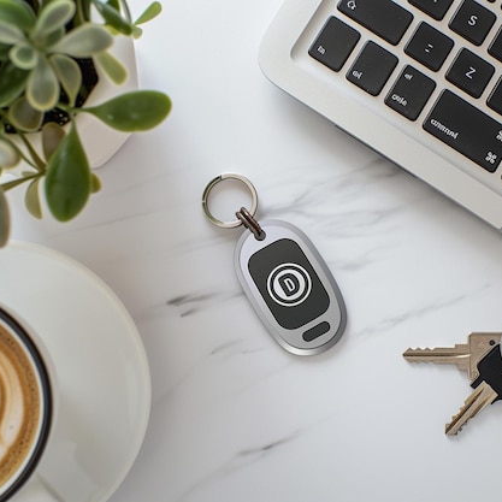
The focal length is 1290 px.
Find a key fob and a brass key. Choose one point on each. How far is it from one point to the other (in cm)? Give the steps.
Key fob: at (290, 288), depth ≈ 52.7 cm
Brass key: at (458, 353), depth ≈ 52.6 cm
Gap in the image plane ≈ 7.3 cm
Depth gap = 52.7 − 52.6 = 0.1 cm
Straight-line distance = √(gap in the image plane² + depth gap²) = √(7.3² + 0.1²) = 7.3 cm
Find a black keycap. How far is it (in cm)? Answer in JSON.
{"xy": [468, 130], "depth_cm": 50.5}
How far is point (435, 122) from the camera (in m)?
0.50
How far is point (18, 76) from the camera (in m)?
0.41
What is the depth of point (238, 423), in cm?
52.7
